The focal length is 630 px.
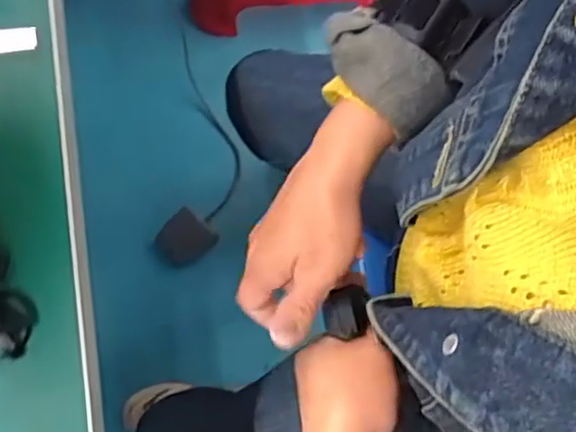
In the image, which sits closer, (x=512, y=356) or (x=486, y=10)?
(x=512, y=356)

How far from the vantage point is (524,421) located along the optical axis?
0.188 meters

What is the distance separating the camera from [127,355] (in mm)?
1047

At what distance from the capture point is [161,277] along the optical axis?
108.8 centimetres

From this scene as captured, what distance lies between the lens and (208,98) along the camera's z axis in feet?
4.457

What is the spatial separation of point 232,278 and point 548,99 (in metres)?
0.933

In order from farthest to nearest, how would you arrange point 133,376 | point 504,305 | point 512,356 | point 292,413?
1. point 133,376
2. point 292,413
3. point 504,305
4. point 512,356

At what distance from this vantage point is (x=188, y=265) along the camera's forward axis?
1.101 meters

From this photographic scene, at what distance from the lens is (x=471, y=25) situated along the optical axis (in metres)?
0.352

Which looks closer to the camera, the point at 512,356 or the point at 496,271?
the point at 512,356

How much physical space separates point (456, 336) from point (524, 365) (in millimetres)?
39

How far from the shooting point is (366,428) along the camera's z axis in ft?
1.065

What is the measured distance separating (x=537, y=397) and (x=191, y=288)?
94.2cm

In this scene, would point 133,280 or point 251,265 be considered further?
point 133,280

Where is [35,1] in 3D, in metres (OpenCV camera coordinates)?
(-0.156, -0.132, 0.397)

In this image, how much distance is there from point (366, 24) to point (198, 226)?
30.96 inches

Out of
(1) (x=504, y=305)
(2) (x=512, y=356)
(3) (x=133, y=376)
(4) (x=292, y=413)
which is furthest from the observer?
(3) (x=133, y=376)

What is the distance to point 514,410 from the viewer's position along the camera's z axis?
0.630 feet

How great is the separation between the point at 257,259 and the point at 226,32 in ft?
3.051

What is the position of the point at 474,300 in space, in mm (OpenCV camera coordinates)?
(74, 34, 250)

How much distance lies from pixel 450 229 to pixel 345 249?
0.198 ft

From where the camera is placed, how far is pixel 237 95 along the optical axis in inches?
28.99

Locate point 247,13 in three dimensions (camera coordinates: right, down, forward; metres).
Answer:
(-0.075, -0.377, 1.186)
